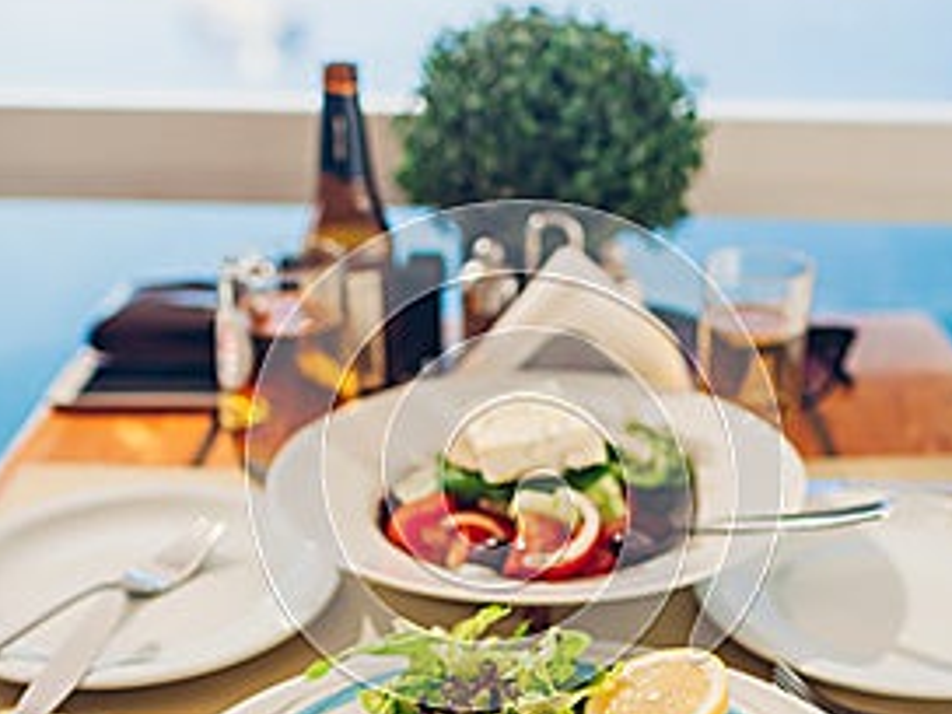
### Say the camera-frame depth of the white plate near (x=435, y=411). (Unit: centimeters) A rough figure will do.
Estimated at 128 centimeters.

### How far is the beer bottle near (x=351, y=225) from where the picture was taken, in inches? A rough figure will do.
62 inches, roughly.

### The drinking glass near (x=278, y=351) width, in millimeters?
Around 74 millimeters across.

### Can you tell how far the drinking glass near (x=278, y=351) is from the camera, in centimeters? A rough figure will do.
I'd say 134 centimeters.

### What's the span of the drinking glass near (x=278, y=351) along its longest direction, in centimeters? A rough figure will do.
It measures roughly 11 centimeters.

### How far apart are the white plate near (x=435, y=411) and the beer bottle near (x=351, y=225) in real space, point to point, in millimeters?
That's roughly 338 millimeters.

